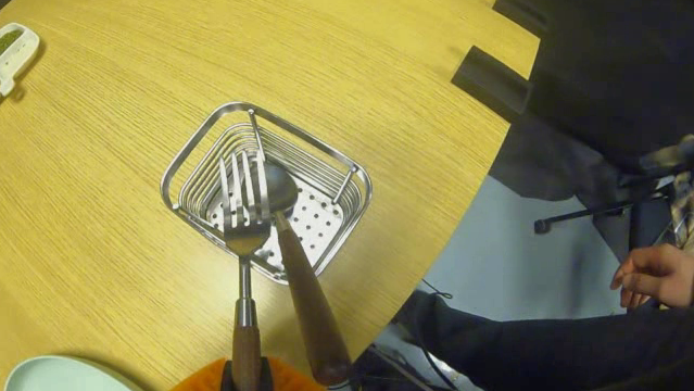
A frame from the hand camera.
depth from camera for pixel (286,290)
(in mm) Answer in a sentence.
In this image, the depth of pixel (286,290) is roughly 247 millimetres.
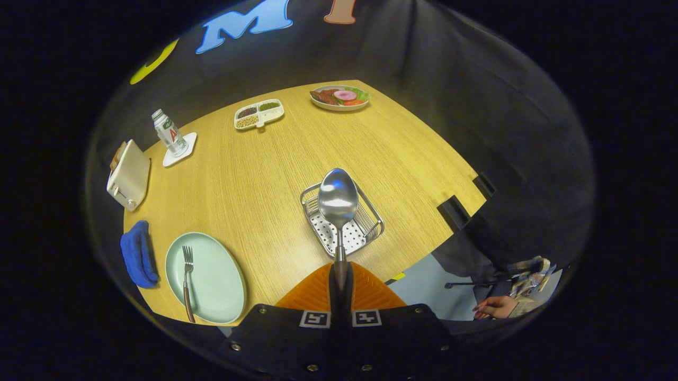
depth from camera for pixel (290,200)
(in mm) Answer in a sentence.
In this image, the depth of pixel (290,200) is roughly 298 millimetres.
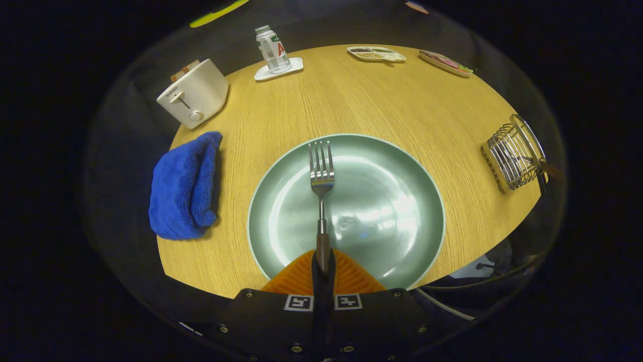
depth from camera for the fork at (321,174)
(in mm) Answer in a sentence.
In this image, the depth of the fork at (321,174) is roughly 168 millimetres.
